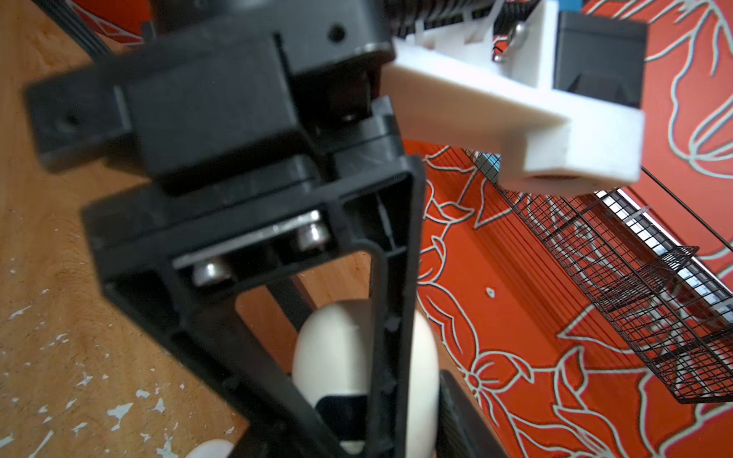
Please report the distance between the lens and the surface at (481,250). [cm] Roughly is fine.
60 centimeters
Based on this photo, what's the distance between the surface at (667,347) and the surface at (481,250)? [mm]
296 millimeters
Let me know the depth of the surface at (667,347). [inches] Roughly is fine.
17 inches
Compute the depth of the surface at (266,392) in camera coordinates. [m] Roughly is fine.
0.06 meters
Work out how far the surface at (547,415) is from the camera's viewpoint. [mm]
521 millimeters
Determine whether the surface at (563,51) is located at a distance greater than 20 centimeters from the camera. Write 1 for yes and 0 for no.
0
